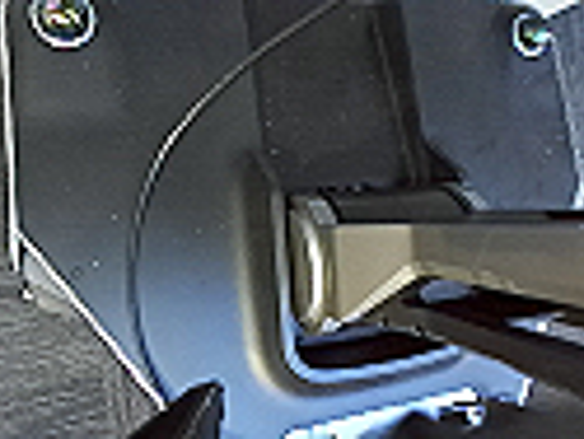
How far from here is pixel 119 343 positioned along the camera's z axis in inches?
13.95

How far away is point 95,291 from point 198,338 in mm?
99

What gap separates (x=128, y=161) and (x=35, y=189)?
0.082 m

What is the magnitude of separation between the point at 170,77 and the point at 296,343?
299 mm

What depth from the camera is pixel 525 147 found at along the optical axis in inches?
21.28

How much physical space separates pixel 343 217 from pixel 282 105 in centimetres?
18.6

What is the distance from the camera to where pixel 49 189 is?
353 millimetres

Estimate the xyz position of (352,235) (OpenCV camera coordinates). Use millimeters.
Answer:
(42, 12, 295)

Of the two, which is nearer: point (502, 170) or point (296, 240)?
point (296, 240)

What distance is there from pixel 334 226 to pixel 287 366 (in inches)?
6.04

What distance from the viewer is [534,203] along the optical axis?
532 mm

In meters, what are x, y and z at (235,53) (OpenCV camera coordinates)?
(-0.058, -0.169, 0.430)

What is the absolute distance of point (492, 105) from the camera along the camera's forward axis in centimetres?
53.2

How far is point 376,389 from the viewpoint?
1.398 ft

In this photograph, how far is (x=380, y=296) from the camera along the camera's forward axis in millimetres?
281

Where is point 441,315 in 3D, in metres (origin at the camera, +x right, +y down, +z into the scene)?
(0.088, 0.057, 0.250)

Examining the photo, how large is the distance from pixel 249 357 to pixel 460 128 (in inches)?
14.12

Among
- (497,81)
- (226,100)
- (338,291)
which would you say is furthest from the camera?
(497,81)

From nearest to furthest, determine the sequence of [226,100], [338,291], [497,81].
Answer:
[338,291]
[226,100]
[497,81]

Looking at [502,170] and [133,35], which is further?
[502,170]

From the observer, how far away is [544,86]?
56.3 cm

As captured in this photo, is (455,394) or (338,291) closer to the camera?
(338,291)

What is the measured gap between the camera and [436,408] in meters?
0.447
